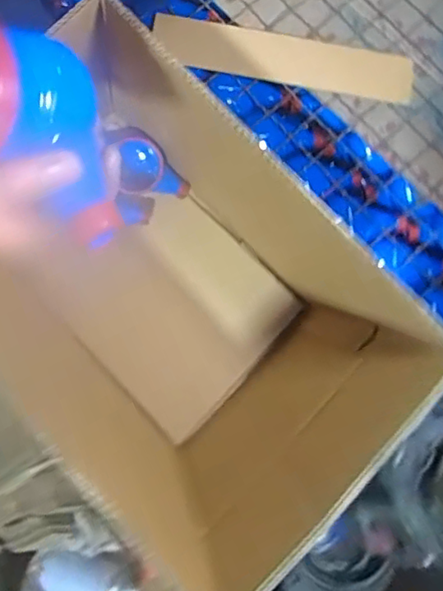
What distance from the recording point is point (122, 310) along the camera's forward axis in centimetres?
92.2

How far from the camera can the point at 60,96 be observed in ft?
0.87

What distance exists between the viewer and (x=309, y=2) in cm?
79.0

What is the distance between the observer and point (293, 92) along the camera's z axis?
80.1 cm

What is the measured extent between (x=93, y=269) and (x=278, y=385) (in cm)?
37.6

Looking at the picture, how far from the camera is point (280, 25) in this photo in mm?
784

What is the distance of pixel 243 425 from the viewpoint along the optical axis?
2.419 ft

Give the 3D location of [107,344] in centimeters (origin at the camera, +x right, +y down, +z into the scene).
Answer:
(-17.8, 6.6, 92.0)

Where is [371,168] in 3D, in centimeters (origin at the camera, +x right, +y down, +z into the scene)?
(20.7, -18.4, 82.2)

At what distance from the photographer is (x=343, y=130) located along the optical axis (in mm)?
811

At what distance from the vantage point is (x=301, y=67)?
78.7 cm

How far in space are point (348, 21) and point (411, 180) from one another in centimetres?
24.3

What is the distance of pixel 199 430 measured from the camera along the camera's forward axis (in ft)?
2.69

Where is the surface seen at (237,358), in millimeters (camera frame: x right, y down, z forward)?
(16, 71, 820)

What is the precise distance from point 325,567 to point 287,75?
0.66 m

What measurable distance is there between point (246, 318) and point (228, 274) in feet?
0.21
